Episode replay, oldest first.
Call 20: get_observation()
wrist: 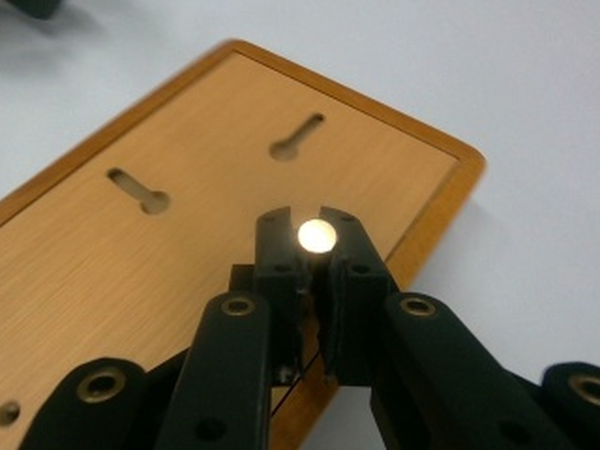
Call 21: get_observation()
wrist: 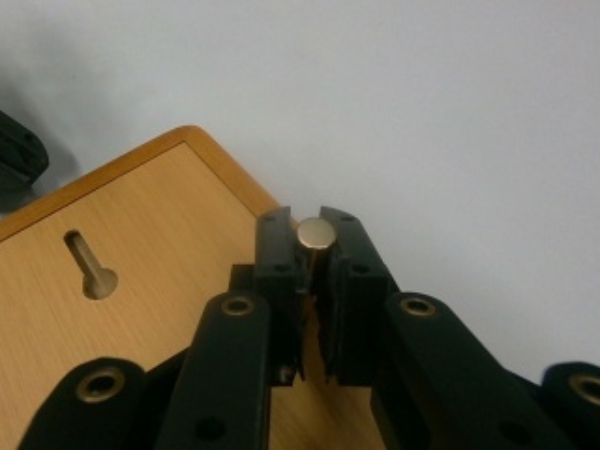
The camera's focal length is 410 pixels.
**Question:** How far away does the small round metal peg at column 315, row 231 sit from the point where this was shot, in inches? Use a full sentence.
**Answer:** From the viewpoint of this photo, the small round metal peg at column 315, row 231 is 3.7 in away.

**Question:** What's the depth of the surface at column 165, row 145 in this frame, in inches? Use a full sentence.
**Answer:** In camera coordinates, the surface at column 165, row 145 has a depth of 5.8 in.

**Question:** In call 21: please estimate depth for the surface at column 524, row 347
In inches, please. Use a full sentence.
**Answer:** The camera's distance to the surface at column 524, row 347 comes out to 5.2 in.

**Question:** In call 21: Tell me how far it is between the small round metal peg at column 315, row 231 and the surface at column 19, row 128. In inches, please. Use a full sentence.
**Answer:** As the crow flies, the small round metal peg at column 315, row 231 to the surface at column 19, row 128 is 5.1 in.

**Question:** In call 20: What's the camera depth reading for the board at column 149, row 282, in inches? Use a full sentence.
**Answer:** The board at column 149, row 282 has a depth from the camera of 4.0 in.

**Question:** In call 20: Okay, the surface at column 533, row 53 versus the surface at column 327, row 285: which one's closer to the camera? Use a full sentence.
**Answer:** Comparing how far the surface at column 533, row 53 and the surface at column 327, row 285 are from the camera, the nearer is the surface at column 327, row 285.

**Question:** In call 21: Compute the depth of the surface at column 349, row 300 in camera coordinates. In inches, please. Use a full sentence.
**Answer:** The photo places the surface at column 349, row 300 at a depth of 3.1 in.

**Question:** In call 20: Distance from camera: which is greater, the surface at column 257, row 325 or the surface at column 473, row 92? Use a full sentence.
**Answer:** Of the surface at column 257, row 325 and the surface at column 473, row 92, the more remote from the camera is the surface at column 473, row 92.

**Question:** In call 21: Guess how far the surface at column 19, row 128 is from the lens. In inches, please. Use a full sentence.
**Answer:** The distance from the camera to the surface at column 19, row 128 is 5.8 in.

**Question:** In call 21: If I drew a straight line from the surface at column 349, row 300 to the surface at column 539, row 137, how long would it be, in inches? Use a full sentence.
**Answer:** The surface at column 539, row 137 lies at a distance from the surface at column 349, row 300 of about 6.0 in.

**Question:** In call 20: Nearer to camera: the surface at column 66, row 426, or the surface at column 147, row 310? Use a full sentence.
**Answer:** Looking at the surface at column 66, row 426 and the surface at column 147, row 310, the camera sits closer to the surface at column 66, row 426.

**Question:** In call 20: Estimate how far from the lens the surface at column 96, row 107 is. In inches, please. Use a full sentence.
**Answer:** Seen from the camera, the surface at column 96, row 107 lies at a depth of 7.0 in.

